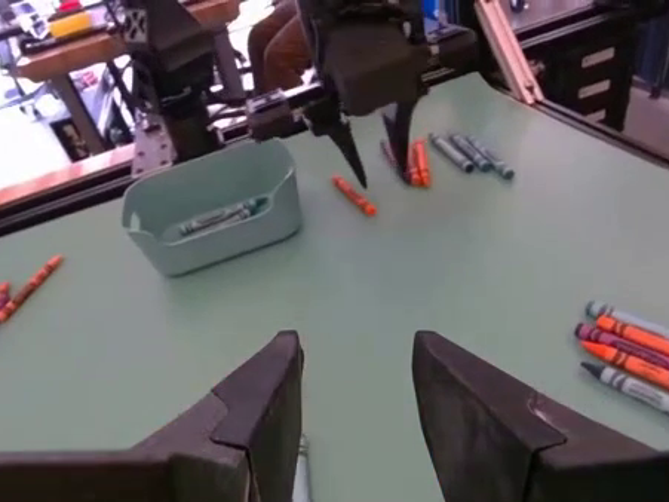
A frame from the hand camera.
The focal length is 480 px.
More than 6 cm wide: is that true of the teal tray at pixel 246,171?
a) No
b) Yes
b

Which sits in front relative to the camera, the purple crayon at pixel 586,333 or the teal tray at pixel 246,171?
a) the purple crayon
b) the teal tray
a

